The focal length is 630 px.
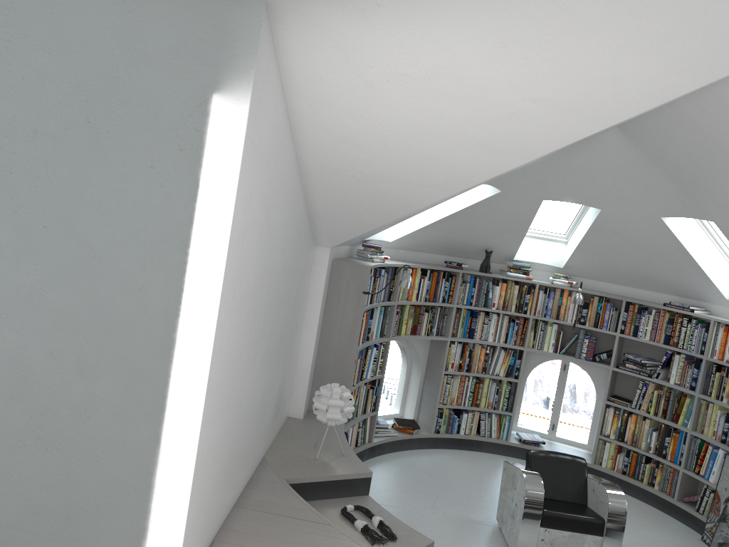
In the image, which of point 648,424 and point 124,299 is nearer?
point 124,299

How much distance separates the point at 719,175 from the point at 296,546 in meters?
3.79

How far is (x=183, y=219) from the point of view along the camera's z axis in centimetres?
266

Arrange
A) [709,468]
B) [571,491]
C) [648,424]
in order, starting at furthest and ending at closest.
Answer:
[648,424] → [709,468] → [571,491]

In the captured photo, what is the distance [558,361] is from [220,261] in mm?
30881

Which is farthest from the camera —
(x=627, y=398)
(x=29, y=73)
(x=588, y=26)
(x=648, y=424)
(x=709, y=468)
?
(x=627, y=398)

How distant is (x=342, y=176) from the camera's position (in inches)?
156

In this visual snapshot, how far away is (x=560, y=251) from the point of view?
7319 mm

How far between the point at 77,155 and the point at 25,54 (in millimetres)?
478

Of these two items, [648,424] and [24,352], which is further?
[648,424]

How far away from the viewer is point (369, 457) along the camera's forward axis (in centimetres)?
653

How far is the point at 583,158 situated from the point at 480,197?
1.00 metres

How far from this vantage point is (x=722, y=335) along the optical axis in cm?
613

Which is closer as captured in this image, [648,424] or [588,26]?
[588,26]

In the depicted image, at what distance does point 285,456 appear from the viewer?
4.52m

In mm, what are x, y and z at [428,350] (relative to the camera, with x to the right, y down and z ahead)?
(741, 1110, 7341)

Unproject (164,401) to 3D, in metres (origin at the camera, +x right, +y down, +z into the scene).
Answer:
(-0.86, 0.63, 2.71)

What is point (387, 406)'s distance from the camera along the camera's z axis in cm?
2839

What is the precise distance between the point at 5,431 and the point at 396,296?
412cm

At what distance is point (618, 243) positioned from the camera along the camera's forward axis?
658 cm

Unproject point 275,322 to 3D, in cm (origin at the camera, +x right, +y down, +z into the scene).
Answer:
(-57, 43, 403)

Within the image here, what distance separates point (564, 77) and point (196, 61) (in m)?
1.56

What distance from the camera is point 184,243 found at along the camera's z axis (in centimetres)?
267
